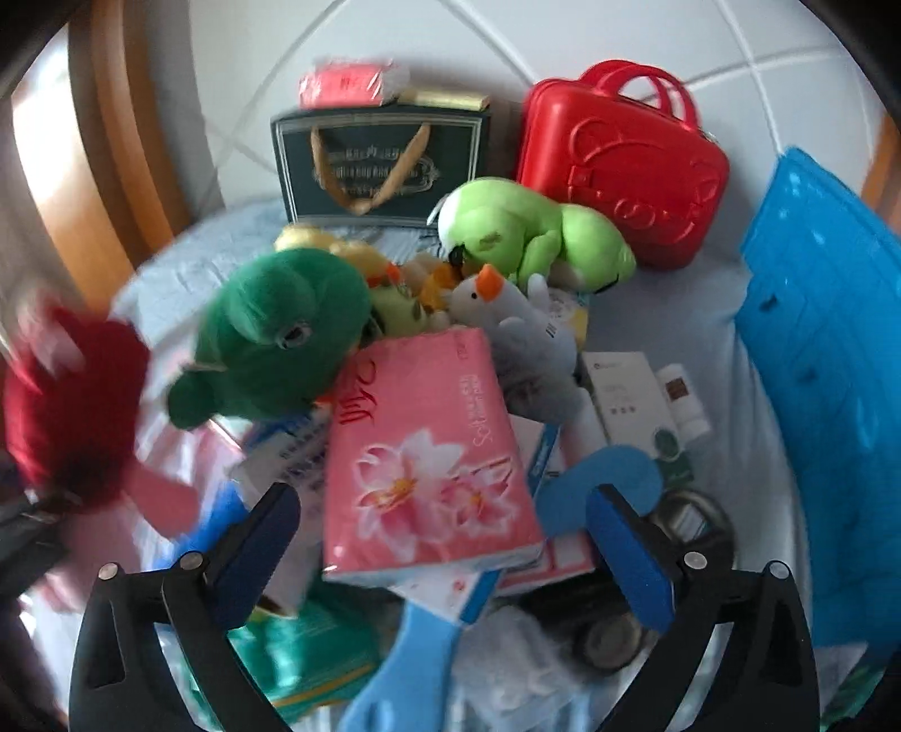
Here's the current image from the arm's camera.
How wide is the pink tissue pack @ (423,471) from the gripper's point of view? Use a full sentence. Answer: The true width of the pink tissue pack @ (423,471) is 7.1 cm.
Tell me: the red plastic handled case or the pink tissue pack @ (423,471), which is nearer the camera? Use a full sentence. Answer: In this photo, of the red plastic handled case and the pink tissue pack @ (423,471), the one closer to the camera is the pink tissue pack.
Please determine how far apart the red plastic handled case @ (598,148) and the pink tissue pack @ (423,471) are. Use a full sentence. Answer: A straight line from the red plastic handled case @ (598,148) to the pink tissue pack @ (423,471) would be 37.3 cm long.
